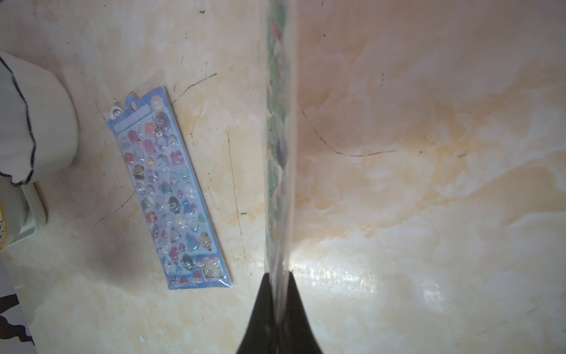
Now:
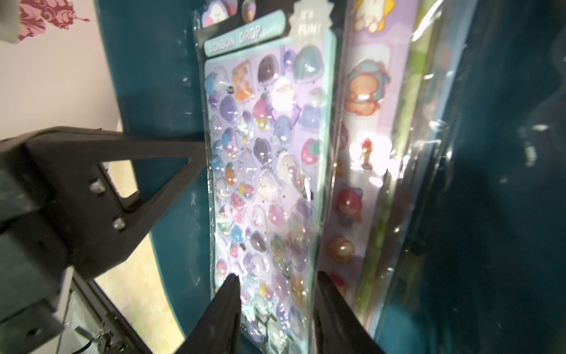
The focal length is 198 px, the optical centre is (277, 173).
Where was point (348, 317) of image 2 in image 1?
on the gripper
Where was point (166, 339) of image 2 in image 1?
out of view
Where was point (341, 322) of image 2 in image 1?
on the gripper
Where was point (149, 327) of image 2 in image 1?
out of view
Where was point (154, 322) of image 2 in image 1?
out of view
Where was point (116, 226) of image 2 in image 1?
out of view
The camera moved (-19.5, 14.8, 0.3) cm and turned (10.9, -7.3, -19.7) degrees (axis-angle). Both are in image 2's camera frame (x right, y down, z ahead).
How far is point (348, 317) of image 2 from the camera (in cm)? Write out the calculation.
Same point in image 1: it moves with the camera, so can't triangulate
Depth ≈ 6.6 cm
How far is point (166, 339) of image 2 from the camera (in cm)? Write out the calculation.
Same point in image 1: out of view, so can't triangulate
Depth ≈ 32.6 cm
